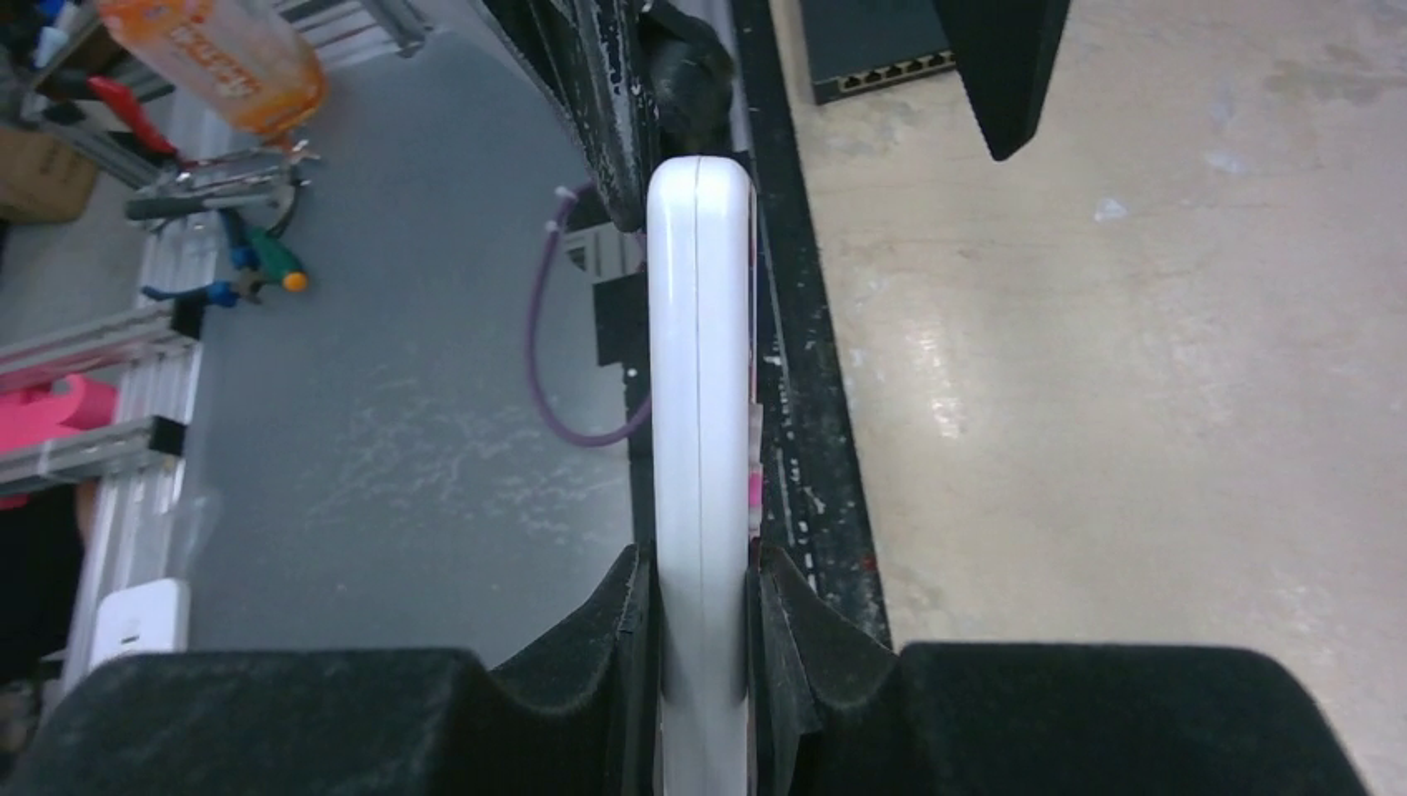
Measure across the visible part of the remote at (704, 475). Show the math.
Actual span ≈ 1.6 cm
Edges: (654, 475), (749, 475)
Apparent span = 749 - 654 = 95 px
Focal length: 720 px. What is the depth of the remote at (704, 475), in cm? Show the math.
Depth = focal length * actual span / apparent span = 720 * 1.6 / 95 = 12.1 cm
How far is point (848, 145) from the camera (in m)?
0.510
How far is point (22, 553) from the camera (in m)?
0.635
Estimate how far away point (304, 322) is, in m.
0.600
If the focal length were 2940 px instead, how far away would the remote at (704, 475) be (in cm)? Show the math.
Depth = focal length * actual span / apparent span = 2940 * 1.6 / 95 = 49.5 cm
